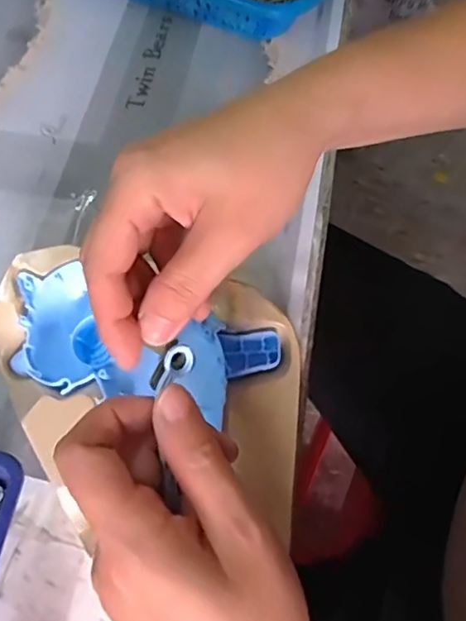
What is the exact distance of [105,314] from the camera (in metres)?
0.220

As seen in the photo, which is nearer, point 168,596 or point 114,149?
point 168,596

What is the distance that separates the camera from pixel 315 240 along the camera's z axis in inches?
15.14

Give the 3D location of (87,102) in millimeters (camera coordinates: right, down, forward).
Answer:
(-120, -171, 412)

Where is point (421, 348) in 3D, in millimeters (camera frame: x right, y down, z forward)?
(181, 31, 553)

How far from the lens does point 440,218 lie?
1.153 meters

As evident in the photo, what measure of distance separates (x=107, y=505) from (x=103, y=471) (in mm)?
11

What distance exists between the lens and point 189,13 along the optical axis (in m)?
0.424

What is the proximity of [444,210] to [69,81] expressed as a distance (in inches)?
37.18

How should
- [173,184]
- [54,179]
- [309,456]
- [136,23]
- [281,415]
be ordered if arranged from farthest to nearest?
[309,456] > [136,23] > [54,179] > [281,415] > [173,184]

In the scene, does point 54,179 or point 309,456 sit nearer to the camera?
point 54,179

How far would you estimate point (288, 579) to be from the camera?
21.7 centimetres

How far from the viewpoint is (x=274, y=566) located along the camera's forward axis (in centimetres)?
21.5

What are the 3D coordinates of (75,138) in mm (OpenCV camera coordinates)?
(-125, -137, 406)

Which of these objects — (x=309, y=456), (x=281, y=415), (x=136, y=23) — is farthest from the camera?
(x=309, y=456)

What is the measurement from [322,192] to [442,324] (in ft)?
0.739

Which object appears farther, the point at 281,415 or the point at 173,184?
the point at 281,415

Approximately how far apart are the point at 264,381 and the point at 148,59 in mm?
284

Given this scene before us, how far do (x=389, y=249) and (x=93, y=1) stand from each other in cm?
84.8

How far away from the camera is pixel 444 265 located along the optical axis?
1.135m

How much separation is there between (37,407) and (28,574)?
0.319 feet

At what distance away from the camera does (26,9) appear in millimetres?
438

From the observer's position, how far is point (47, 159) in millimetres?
400
